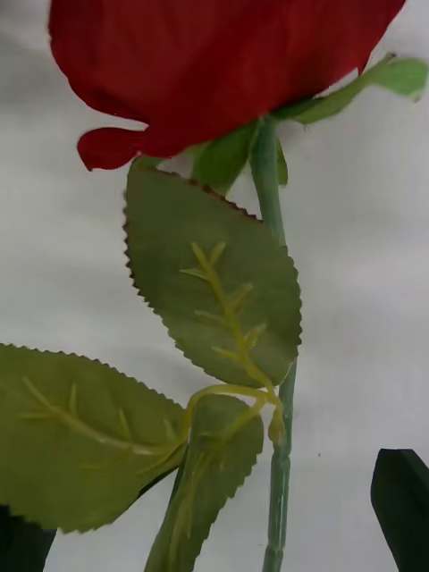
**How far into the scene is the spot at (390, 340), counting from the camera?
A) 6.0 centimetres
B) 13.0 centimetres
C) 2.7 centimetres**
B

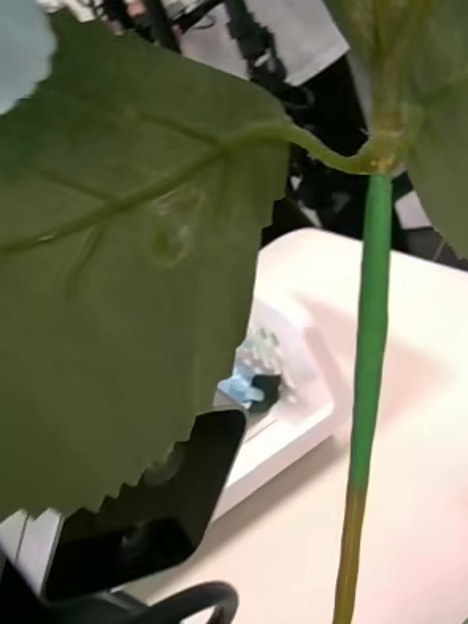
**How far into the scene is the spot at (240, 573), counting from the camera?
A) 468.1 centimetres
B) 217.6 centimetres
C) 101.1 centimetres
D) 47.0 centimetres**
D

